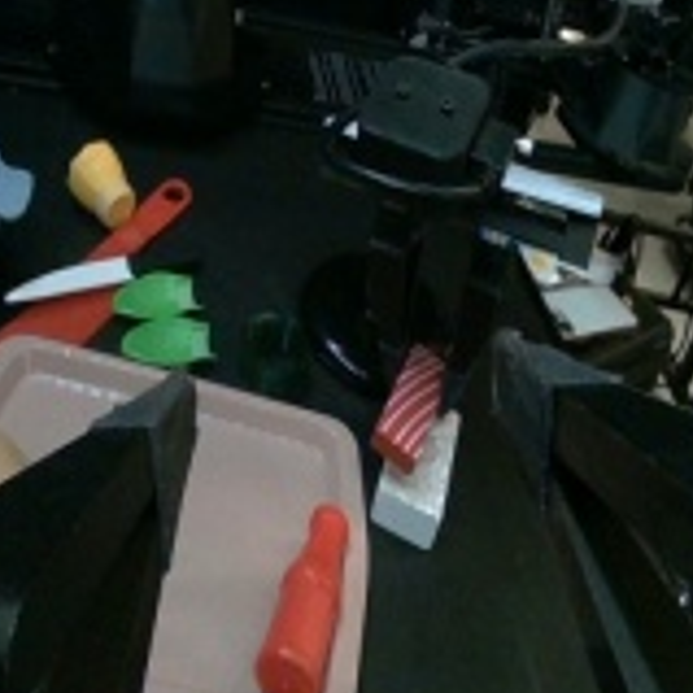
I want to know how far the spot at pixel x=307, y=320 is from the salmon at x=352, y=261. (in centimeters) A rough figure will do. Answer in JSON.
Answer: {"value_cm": null}
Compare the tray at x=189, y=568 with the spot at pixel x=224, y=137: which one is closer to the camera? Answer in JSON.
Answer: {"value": "tray at x=189, y=568"}
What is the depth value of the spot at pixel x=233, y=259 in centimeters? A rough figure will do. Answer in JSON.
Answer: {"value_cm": 48}
